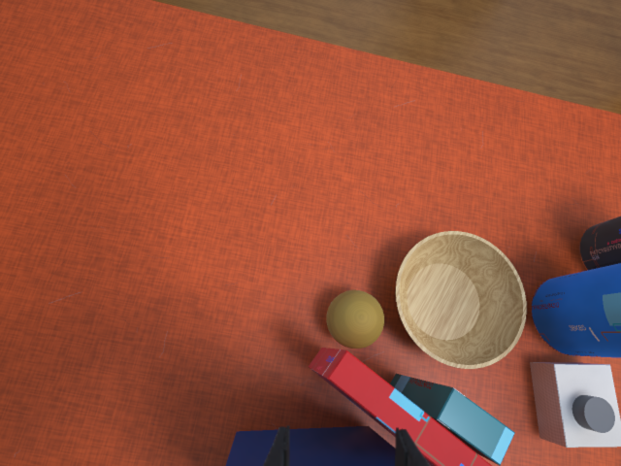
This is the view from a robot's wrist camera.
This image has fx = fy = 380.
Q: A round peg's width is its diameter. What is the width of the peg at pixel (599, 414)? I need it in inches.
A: Around 1.0 inches.
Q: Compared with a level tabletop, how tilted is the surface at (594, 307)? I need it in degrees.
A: Around 90 degrees.
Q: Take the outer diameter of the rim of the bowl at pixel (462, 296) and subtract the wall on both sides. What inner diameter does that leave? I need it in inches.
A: Around 4.3 inches.
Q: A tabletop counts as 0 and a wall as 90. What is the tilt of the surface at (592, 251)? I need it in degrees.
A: Around 90 degrees.
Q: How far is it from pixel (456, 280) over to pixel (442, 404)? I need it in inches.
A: Around 6.1 inches.
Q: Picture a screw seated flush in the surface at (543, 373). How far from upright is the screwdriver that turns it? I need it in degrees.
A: Around 90 degrees.
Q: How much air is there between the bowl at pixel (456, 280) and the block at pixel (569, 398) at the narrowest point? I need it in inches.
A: Around 1.6 inches.
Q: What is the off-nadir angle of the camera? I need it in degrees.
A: Around 17 degrees.
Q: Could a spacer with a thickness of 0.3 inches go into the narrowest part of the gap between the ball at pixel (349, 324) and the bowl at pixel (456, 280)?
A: Yes.
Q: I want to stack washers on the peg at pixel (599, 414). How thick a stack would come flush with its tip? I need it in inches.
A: Around 0.5 inches.
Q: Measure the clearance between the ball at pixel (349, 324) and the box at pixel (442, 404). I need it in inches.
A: Around 1.5 inches.
